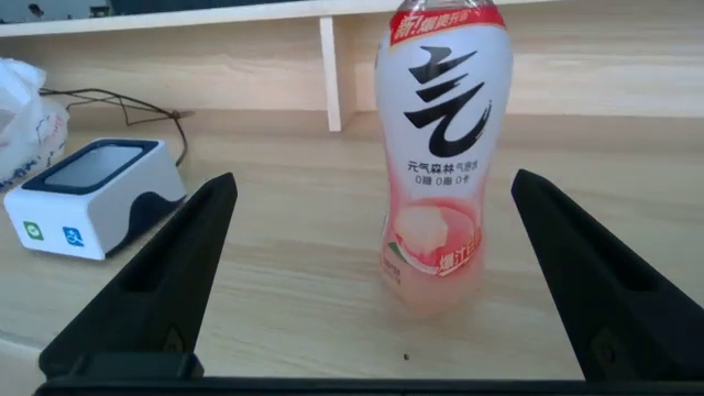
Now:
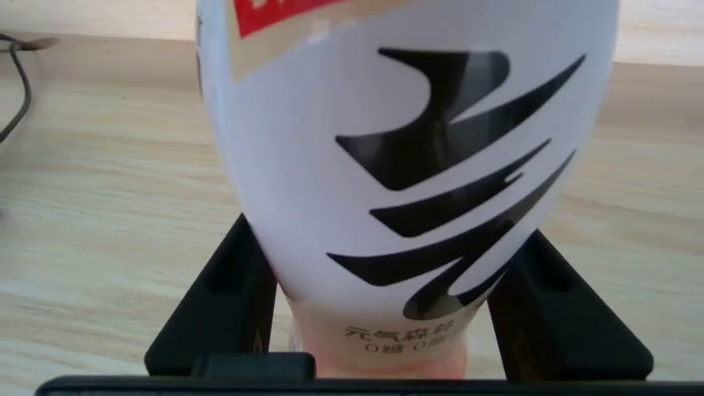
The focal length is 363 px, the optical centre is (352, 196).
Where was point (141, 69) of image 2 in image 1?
[260, 125]
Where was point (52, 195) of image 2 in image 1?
hidden
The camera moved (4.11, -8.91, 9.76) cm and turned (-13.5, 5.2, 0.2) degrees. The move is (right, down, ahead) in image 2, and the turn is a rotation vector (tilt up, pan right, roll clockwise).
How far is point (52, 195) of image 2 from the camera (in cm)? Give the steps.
Same point in image 1: hidden, so can't triangulate
Estimated depth ≈ 25.9 cm
